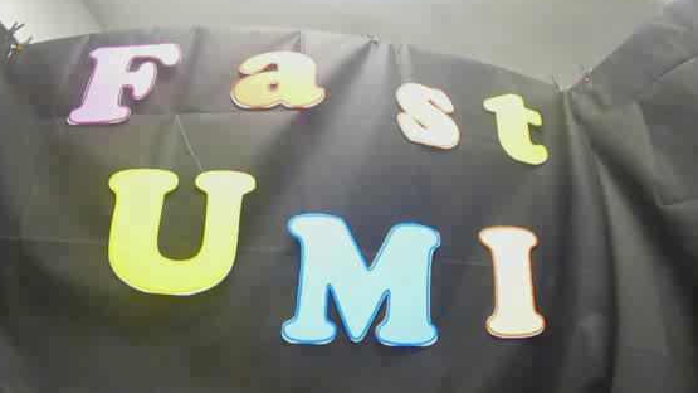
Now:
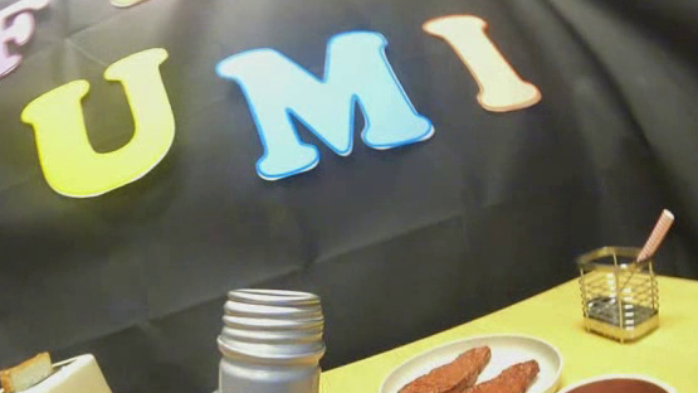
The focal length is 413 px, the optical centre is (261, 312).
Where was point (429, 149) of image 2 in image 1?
[424, 354]
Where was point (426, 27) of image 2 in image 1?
[482, 233]
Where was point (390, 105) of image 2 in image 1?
[412, 308]
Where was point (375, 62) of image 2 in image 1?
[420, 263]
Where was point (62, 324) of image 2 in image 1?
[72, 376]
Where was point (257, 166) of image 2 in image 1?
[282, 327]
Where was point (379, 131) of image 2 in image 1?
[391, 329]
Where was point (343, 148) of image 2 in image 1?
[357, 335]
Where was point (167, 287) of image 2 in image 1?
[169, 389]
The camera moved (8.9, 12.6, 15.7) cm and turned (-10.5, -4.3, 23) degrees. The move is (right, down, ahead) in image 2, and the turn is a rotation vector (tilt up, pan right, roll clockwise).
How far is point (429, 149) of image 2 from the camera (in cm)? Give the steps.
Match in image 1: (424, 354)
Lens distortion: too large to triangulate
Depth by eye ≈ 64.7 cm
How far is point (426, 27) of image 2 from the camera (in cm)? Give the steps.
Match in image 1: (482, 233)
Lens distortion: too large to triangulate
Depth by eye ≈ 61.4 cm
